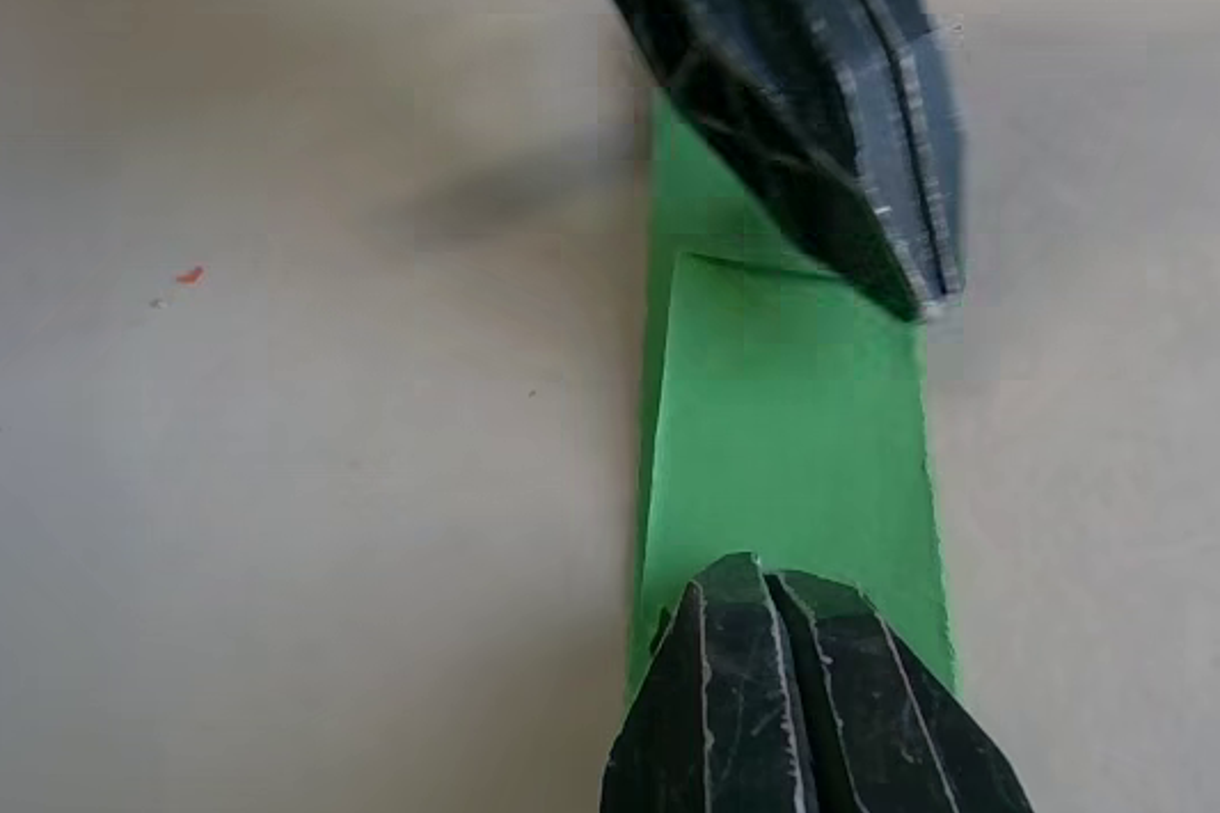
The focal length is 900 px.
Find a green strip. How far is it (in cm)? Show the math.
Location: (781, 381)
Endpoints: (644, 400), (923, 414)
Apparent span = sqrt((923 - 644)^2 + (414 - 400)^2) = 279 px
Actual span ≈ 3.8 cm
Depth = focal length * actual span / apparent span = 900 * 3.8 / 279 = 12.3 cm
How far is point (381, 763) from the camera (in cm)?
9.8
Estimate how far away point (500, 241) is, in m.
0.137
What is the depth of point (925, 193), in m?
0.104
